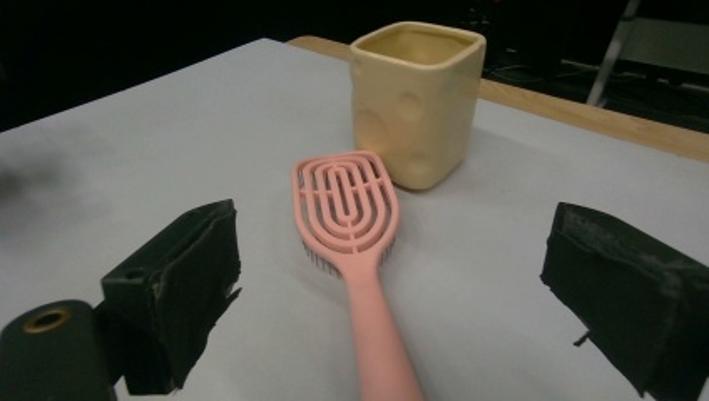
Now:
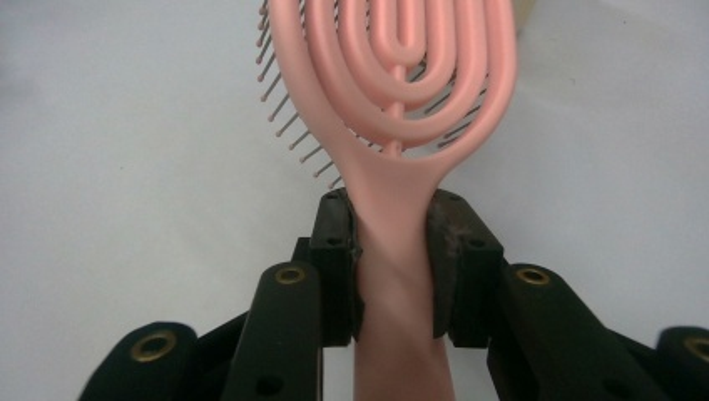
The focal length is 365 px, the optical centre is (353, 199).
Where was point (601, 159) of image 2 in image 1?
[529, 240]
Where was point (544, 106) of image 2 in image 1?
[485, 208]
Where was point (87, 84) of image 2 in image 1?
[152, 210]
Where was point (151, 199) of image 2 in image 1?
hidden
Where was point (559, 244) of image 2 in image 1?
[507, 300]
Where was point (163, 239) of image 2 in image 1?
hidden
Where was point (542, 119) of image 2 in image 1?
[485, 217]
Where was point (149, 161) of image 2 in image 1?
hidden
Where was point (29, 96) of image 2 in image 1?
[108, 221]
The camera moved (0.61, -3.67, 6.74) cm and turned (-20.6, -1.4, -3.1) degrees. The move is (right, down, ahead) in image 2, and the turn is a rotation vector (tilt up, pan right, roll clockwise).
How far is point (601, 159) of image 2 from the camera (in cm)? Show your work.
In image 1: (529, 240)
Lens distortion: small
Corrected for the turn = (529, 240) rotated by (20.6, 1.4, 3.1) degrees = (545, 117)
Parallax in x = 545 - 601 = -56 px
Pixels from centre = 545 - 353 = 192 px
Depth = (focal length * move right - pixels from centre * move ahead) / parallax = (365 * 0.61 - 192 * 6.74) / (-56) = (222.65 - 1294.08) / (-56) = -1071.43 / (-56) = 19.1 cm
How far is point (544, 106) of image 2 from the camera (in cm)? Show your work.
In image 1: (485, 208)
Lens distortion: small
Corrected for the turn = (485, 208) rotated by (20.6, 1.4, 3.1) degrees = (506, 80)
Parallax in x = 506 - 544 = -38 px
Pixels from centre = 506 - 353 = 153 px
Depth = (focal length * move right - pixels from centre * move ahead) / parallax = (365 * 0.61 - 153 * 6.74) / (-38) = (222.65 - 1031.22) / (-38) = -808.57 / (-38) = 21.3 cm
